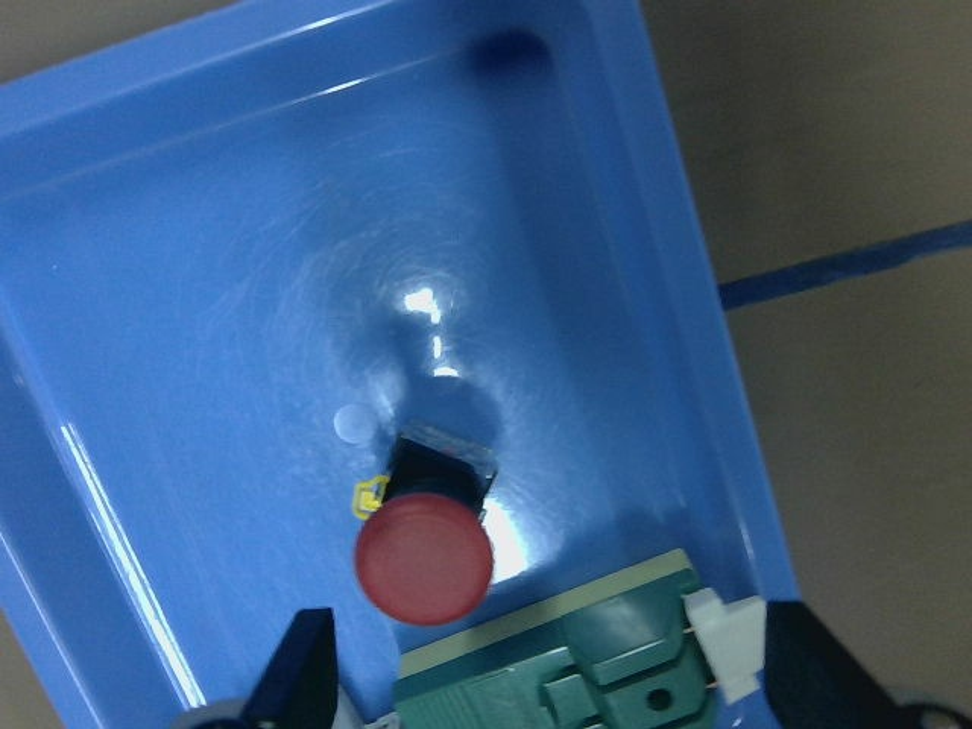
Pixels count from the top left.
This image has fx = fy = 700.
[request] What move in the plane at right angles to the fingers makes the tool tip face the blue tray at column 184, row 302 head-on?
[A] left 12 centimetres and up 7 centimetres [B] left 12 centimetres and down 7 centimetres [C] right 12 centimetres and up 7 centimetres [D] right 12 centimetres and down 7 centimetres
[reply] A
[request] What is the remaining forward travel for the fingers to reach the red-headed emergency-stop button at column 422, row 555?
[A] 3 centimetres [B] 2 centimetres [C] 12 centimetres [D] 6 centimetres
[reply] A
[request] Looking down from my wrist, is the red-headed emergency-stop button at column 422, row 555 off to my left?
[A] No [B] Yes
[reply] B
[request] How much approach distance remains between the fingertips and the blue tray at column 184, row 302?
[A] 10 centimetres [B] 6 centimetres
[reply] A
